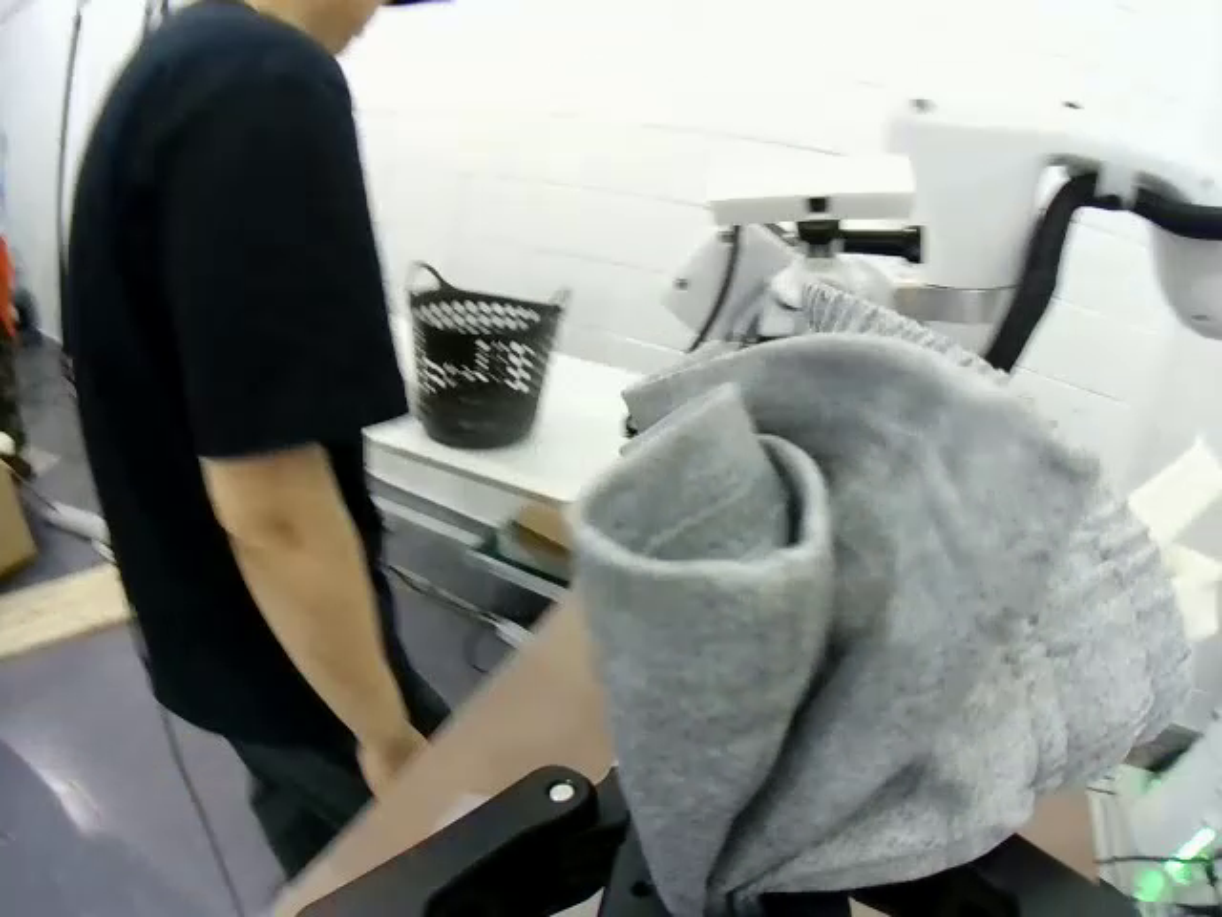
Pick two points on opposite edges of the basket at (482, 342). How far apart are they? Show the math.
True size ≈ 19.1 cm
Edge pixels: (415, 350), (545, 375)
Size in pixels = √((545 − 415)² + (375 − 350)²) = 132 px
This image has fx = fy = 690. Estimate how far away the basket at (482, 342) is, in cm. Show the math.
Depth = focal length × true size / size in pixels = 690 × 19.1 / 132 = 99.8 cm
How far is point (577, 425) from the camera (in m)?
1.150
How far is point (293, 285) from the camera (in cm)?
34.0
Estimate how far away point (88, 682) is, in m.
1.325
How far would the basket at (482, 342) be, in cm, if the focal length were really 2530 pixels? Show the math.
Depth = focal length × true size / size in pixels = 2530 × 19.1 / 132 = 366.1 cm
